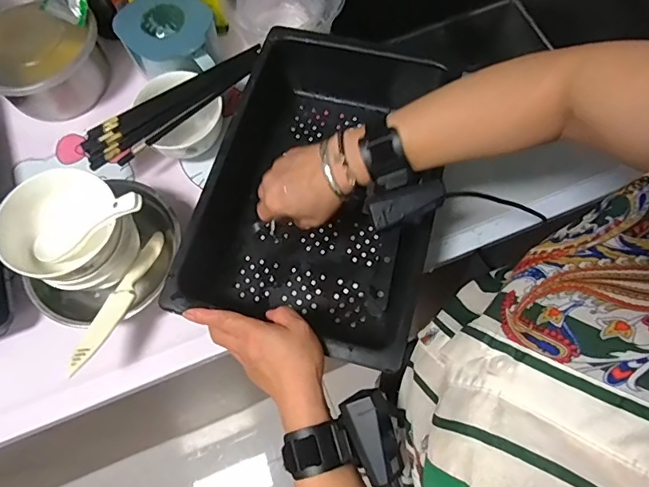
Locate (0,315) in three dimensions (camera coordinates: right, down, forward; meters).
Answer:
(-0.351, 0.078, 0.513)

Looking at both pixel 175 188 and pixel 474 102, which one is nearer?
pixel 474 102

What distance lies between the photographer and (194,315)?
0.447m

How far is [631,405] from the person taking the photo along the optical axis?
0.655ft

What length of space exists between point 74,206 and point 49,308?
11.4 centimetres

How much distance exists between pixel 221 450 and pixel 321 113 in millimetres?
959

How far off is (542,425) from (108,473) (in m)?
1.289

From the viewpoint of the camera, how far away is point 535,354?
0.741 ft

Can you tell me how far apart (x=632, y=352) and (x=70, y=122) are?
685mm

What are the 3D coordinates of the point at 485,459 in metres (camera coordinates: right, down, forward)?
(0.074, 0.100, 0.219)

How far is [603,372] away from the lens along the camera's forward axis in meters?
0.211

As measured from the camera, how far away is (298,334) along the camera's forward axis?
0.422 meters

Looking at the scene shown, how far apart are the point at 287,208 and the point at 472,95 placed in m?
0.191

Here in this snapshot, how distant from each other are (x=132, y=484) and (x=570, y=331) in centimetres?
129.5

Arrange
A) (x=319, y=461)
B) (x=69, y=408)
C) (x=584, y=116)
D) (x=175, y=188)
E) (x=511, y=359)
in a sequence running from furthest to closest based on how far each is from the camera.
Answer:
(x=175, y=188) → (x=69, y=408) → (x=319, y=461) → (x=584, y=116) → (x=511, y=359)

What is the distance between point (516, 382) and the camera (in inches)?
8.97

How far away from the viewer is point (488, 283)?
40.3cm

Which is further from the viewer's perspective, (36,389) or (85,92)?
(85,92)

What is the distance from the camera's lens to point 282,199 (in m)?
0.450

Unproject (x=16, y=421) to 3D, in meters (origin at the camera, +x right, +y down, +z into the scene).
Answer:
(-0.329, 0.191, 0.506)

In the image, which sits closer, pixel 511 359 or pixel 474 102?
pixel 511 359

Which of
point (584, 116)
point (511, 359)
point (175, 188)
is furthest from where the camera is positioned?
point (175, 188)

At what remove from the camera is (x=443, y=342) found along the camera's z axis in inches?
14.07
